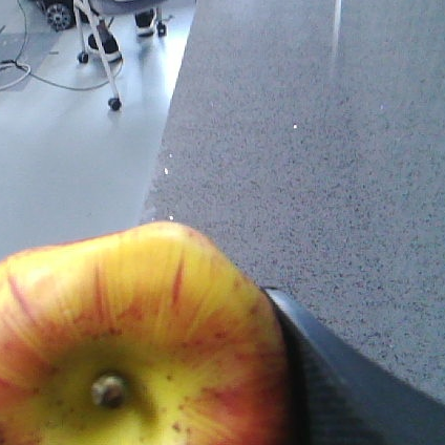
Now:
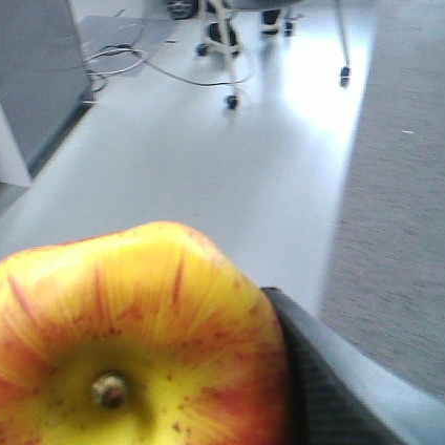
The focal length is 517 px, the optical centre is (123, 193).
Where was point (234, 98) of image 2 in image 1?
[116, 100]
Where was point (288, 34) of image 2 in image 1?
[161, 34]
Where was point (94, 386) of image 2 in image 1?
moved
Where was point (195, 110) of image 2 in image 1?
[82, 116]
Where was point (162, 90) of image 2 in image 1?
[48, 101]
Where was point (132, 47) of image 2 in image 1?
[17, 62]
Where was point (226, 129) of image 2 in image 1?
[111, 131]
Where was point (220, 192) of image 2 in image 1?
[112, 191]
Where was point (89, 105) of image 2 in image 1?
out of view
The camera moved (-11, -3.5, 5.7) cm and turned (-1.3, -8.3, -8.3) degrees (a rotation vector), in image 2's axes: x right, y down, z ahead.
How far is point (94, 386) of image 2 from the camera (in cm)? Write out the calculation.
Match in image 1: it moved, so can't triangulate
Estimated depth ≈ 9.0 cm
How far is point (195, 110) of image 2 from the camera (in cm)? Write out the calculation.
Match in image 1: (82, 116)
Lens distortion: small
Corrected for the turn = (82, 116) rotated by (1.3, 8.3, 8.3) degrees = (169, 104)
Disparity in x = 169 - 195 = -26 px
Pixels from centre = 169 - 123 = 46 px
Depth = (focal length × move right - pixels from centre × move ahead) / disparity = (517 × (-11) - 46 × 5.7) / (-26) = (-5687 - 262.2) / (-26) = -5949.2 / (-26) = 228.8 cm
